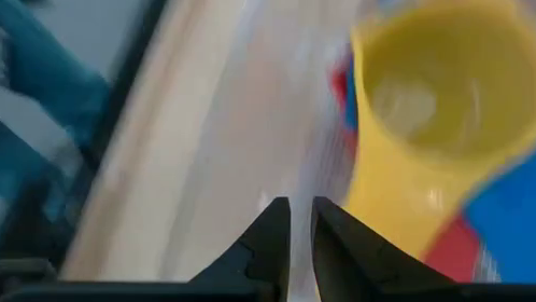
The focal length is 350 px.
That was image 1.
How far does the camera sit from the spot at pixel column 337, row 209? 9.5 cm.
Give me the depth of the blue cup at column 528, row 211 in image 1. 12.6 cm.
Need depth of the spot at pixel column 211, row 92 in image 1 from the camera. 22.6 cm.
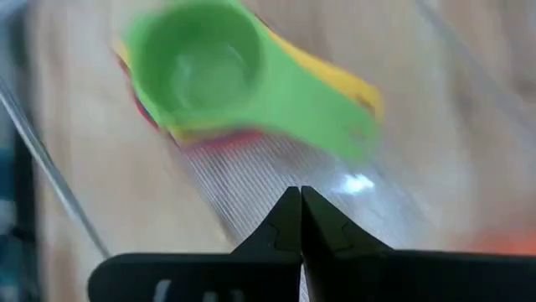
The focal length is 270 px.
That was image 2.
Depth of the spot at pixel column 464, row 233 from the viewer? 19.3 cm.
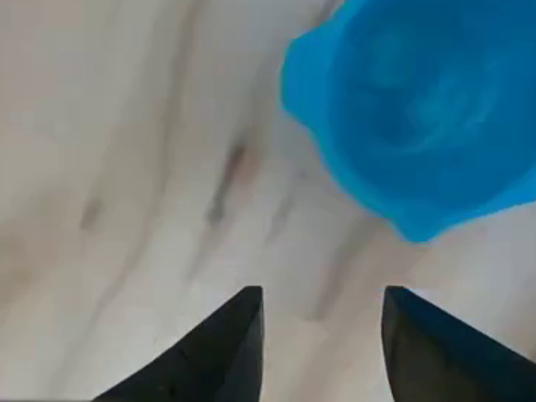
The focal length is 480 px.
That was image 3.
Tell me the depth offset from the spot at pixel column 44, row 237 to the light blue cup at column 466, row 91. -2.4 cm.
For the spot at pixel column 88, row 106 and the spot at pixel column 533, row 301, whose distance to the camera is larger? The spot at pixel column 533, row 301.
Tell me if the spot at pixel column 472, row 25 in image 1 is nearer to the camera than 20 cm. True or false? True.
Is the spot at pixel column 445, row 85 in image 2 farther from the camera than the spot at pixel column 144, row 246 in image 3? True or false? True.
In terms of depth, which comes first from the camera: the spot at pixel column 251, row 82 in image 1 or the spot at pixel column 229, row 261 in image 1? The spot at pixel column 229, row 261 in image 1.
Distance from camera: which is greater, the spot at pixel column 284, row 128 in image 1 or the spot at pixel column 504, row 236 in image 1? The spot at pixel column 284, row 128 in image 1.
